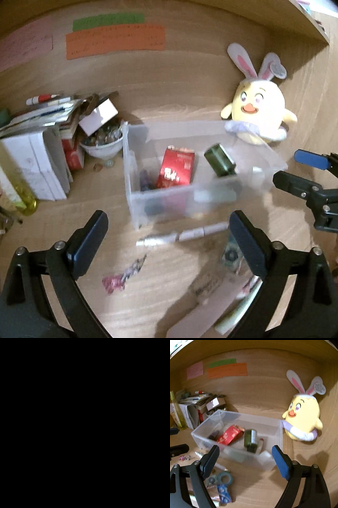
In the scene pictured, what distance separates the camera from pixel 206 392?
0.362 meters

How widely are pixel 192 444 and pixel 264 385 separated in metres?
0.387

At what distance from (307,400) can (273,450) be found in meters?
0.218

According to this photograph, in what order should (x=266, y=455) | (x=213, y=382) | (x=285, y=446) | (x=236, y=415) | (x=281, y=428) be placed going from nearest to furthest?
(x=266, y=455) < (x=281, y=428) < (x=285, y=446) < (x=236, y=415) < (x=213, y=382)

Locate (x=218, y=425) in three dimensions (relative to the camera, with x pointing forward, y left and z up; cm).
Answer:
(31.8, 15.0, -0.4)

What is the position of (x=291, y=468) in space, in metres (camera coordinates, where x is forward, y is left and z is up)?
(0.067, -0.040, -0.044)

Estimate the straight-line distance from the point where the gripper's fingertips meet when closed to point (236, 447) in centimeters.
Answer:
13.9

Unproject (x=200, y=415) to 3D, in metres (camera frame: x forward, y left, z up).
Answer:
(0.326, 0.258, 0.041)

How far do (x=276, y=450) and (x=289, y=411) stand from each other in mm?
219

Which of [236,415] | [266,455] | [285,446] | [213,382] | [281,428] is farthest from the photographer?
[213,382]

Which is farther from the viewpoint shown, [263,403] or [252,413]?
[252,413]

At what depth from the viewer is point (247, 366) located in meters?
0.277

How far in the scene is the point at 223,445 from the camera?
6.69 inches

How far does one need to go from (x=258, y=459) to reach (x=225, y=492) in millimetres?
113

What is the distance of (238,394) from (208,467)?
0.351 metres

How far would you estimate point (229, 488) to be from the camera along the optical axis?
5.66 inches

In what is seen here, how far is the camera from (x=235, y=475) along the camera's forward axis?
6.99 inches

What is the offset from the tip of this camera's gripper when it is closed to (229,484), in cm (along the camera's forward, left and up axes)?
(1.5, 3.9, -10.2)

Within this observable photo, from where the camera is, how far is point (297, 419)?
0.764ft

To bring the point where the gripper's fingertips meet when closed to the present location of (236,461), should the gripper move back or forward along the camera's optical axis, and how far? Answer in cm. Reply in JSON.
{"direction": "forward", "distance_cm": 7.9}

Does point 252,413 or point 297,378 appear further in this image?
point 252,413

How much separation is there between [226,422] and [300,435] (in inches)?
11.66

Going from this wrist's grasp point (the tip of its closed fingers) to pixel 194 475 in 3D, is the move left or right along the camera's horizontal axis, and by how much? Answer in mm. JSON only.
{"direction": "left", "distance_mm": 36}

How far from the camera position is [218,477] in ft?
0.500

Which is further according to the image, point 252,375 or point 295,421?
point 252,375

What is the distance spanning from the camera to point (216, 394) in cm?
36.7

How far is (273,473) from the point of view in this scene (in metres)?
0.186
